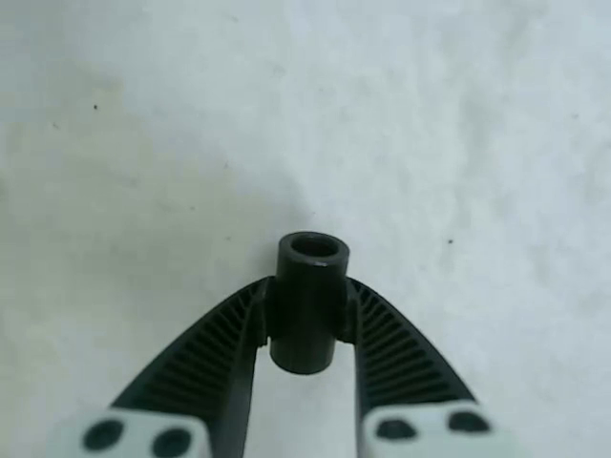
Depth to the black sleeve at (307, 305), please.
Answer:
11.4 centimetres
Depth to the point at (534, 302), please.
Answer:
13.4 centimetres
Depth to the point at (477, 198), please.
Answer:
12.3 centimetres
